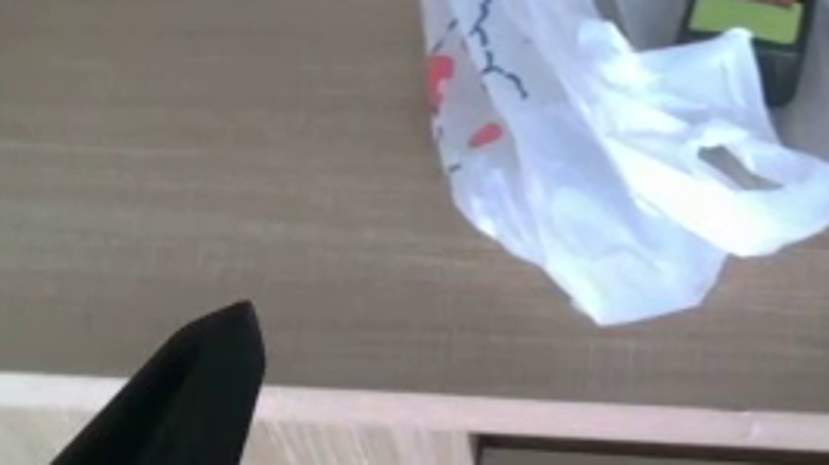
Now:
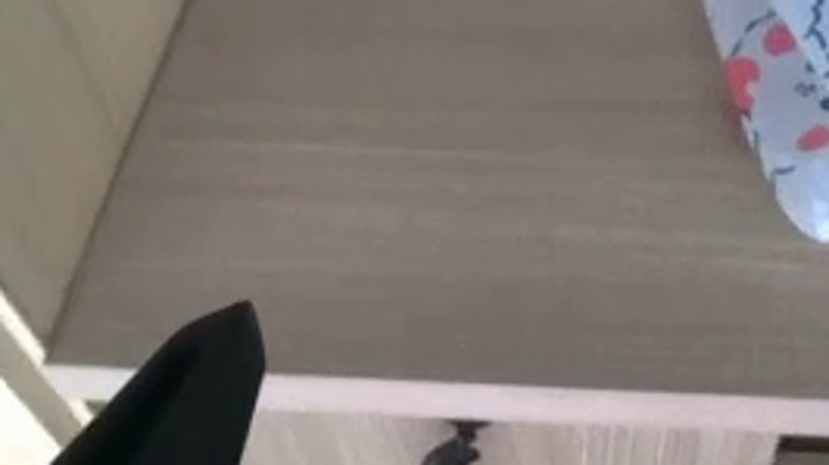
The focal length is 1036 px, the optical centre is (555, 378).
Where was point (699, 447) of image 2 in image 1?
[395, 445]
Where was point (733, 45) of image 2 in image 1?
[437, 42]
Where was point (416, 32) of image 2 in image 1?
[148, 32]
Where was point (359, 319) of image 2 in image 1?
[28, 315]
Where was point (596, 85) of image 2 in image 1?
[315, 84]
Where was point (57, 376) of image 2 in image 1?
out of view
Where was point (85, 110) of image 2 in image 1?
out of view
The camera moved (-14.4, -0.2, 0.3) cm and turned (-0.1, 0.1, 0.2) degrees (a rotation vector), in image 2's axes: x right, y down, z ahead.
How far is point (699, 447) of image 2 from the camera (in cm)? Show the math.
Same point in image 1: (395, 445)
Lens distortion: small
Corrected for the turn = (395, 445) rotated by (0.1, -0.1, -0.2) degrees = (393, 444)
Disparity in x = 393 − 699 = -306 px
Pixels from centre = 393 − 555 = -162 px
Depth = (focal length × move right − pixels from centre × move ahead) ÷ disparity = (1036 × (-14.4) − (-162) × 0.3) ÷ (-306) = (-14918.4 − (-48.6)) ÷ (-306) = -14869.8 ÷ (-306) = 48.6 cm
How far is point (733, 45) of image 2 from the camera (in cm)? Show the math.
Same point in image 1: (437, 42)
Lens distortion: small
Corrected for the turn = (437, 42) rotated by (0.1, -0.1, -0.2) degrees = (434, 40)
Disparity in x = 434 − 733 = -299 px
Pixels from centre = 434 − 555 = -121 px
Depth = (focal length × move right − pixels from centre × move ahead) ÷ disparity = (1036 × (-14.4) − (-121) × 0.3) ÷ (-299) = (-14918.4 − (-36.3)) ÷ (-299) = -14882.1 ÷ (-299) = 49.8 cm
